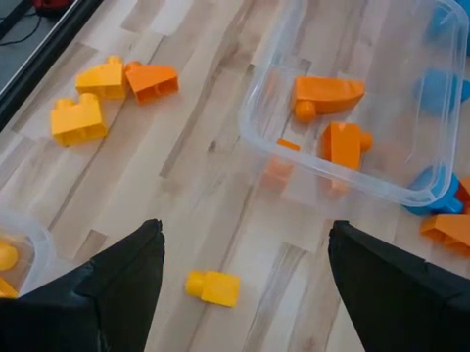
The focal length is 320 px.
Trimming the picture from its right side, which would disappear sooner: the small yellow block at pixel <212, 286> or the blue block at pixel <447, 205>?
the blue block
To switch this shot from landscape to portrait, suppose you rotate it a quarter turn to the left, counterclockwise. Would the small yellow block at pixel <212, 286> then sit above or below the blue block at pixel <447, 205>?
below
